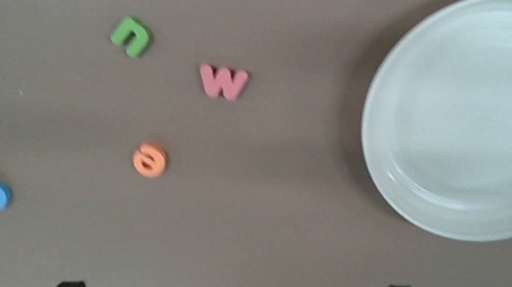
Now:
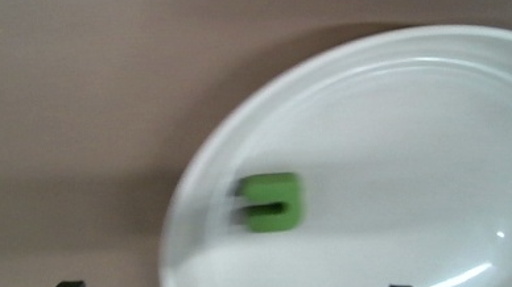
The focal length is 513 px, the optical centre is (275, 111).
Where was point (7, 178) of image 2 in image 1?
[285, 52]
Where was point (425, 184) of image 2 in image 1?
[504, 89]
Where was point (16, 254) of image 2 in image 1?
[274, 98]
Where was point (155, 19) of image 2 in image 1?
out of view
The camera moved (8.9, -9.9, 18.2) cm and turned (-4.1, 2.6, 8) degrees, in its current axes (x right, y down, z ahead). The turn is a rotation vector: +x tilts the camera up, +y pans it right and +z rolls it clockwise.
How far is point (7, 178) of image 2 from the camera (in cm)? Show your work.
Match in image 1: (285, 52)
Lens distortion: small
Corrected for the turn = (285, 52) rotated by (4.1, -2.6, -8) degrees = (251, 15)
Parallax in x = 251 − 7 = 244 px
Pixels from centre = 251 − 275 = -24 px
Depth = (focal length × move right − pixels from centre × move ahead) / parallax = (513 × 8.9 − (-24) × 18.2) / 244 = (4565.7 − (-436.8)) / 244 = 5002.5 / 244 = 20.5 cm
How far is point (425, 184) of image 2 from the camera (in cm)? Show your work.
Match in image 1: (504, 89)
Lens distortion: small
Corrected for the turn = (504, 89) rotated by (4.1, -2.6, -8) degrees = (471, 23)
Parallax in y = 23 − 184 = -161 px
Pixels from centre = 23 − 111 = -88 px
Depth = (focal length × move down − pixels from centre × move ahead) / parallax = (513 × (-9.9) − (-88) × 18.2) / (-161) = (-5078.7 − (-1601.6)) / (-161) = -3477.1 / (-161) = 21.6 cm
